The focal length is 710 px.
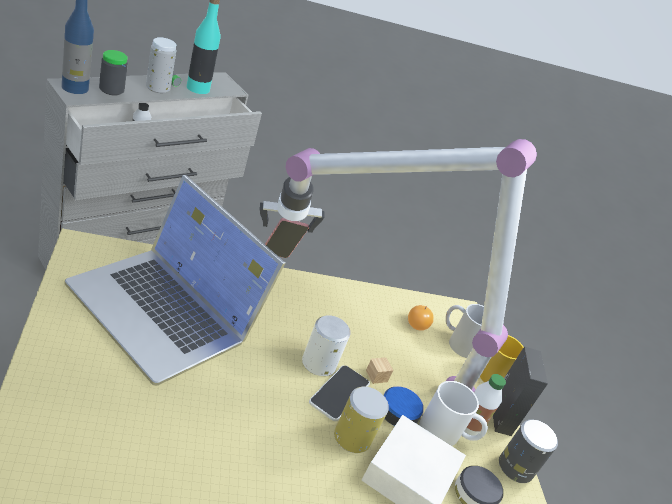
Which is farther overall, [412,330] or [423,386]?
[412,330]

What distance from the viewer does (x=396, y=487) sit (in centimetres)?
124.5

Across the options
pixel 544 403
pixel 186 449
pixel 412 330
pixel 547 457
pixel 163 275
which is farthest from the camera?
pixel 544 403

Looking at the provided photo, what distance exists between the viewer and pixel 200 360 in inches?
54.20

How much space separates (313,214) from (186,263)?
0.969 feet

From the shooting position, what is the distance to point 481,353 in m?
1.405

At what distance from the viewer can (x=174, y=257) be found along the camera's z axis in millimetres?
1548

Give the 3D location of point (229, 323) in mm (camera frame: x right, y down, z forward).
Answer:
(-222, 149, 1468)

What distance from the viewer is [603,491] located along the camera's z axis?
7.692 ft

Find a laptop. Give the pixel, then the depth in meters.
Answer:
(183, 288), 1.522 meters

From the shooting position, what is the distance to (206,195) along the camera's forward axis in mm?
1481

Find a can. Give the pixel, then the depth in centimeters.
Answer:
[361,419], 126.7 centimeters

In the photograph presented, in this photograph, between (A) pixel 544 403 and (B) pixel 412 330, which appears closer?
(B) pixel 412 330

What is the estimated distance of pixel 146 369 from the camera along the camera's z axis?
1.320 m

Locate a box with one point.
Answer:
(413, 466)

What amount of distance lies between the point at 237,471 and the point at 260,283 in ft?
1.217

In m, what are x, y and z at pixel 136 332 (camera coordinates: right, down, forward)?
(-0.393, 0.159, 1.385)

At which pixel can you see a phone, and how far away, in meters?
[337, 392], 1.422 meters

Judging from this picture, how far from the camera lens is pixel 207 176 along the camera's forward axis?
91.88 inches

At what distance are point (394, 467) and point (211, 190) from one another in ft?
4.865

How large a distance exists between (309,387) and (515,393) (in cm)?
41.3
